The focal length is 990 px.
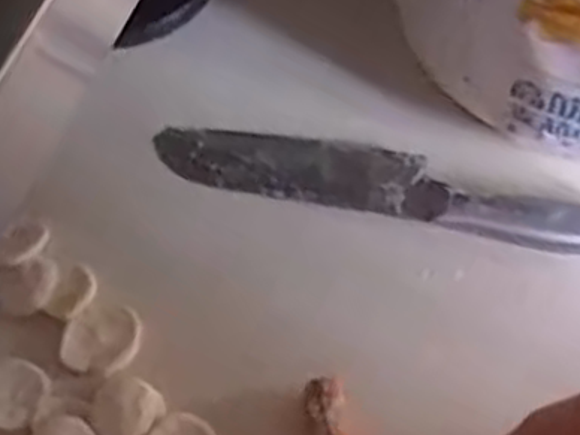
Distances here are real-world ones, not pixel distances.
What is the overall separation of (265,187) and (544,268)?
171 millimetres

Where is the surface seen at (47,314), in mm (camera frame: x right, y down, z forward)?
(-137, 55, 554)

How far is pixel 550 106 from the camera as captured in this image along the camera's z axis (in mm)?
554

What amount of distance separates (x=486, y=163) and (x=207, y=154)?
0.563 ft

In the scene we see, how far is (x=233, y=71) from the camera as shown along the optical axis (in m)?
0.638

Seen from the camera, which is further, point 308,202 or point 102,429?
point 308,202

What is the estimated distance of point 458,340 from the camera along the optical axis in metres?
0.589

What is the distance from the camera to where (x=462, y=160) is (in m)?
0.616

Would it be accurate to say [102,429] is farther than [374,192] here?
No

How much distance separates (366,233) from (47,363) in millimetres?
201

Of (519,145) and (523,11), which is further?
(519,145)

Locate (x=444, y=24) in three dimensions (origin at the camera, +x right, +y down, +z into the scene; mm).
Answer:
(91, -114, 598)

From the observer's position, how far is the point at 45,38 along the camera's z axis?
62.0 cm

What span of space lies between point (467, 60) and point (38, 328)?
0.962 ft

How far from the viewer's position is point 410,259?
594 mm

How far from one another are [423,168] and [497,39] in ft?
0.312

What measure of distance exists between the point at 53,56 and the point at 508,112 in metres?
0.282

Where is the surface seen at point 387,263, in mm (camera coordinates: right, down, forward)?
(58, 28, 595)

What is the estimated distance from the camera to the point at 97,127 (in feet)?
2.013

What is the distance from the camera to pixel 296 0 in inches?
28.81

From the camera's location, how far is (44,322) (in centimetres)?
55.2
